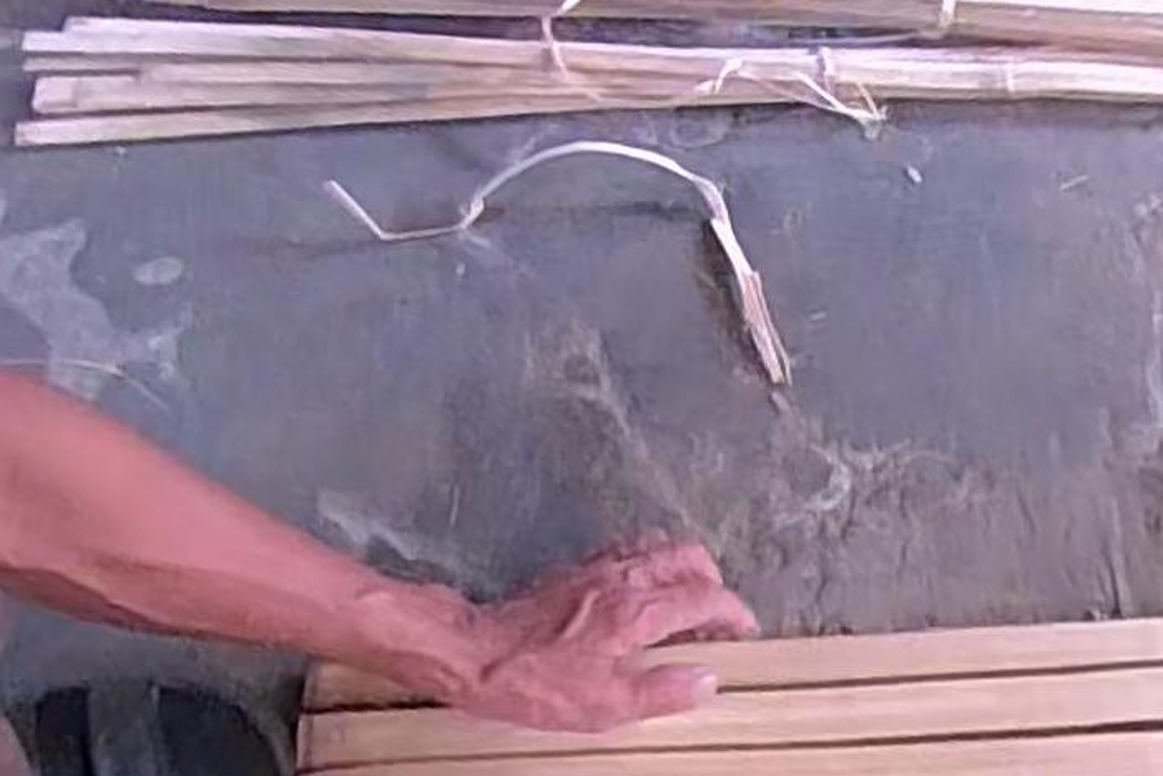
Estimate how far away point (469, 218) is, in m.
0.744
